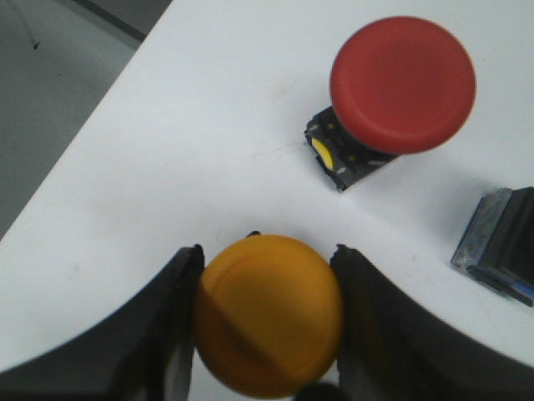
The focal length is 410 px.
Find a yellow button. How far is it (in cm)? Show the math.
Pixel: (268, 313)
Opposite edges: (193, 316), (341, 316)
Apparent size = 341 − 193 = 148 px
Real size ≈ 3.8 cm
Distance from the camera = focal length × real size / apparent size = 410 × 3.8 / 148 = 10.5 cm
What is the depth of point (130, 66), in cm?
19.3
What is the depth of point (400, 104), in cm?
10.9
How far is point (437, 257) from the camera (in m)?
0.176
